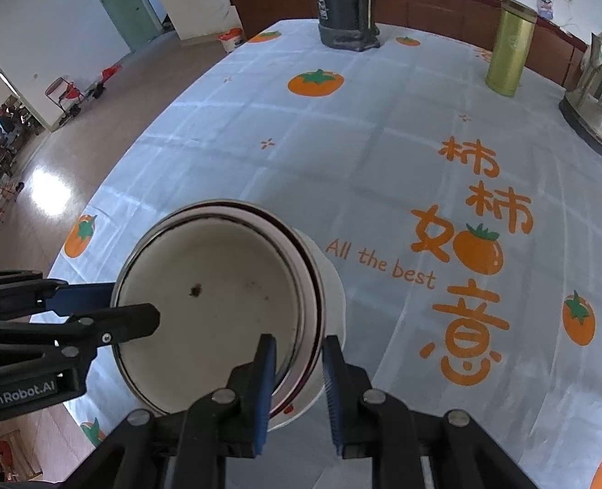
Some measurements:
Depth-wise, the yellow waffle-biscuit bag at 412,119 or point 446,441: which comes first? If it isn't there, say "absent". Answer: absent
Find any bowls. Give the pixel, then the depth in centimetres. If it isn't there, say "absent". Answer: 212,307, 17 cm
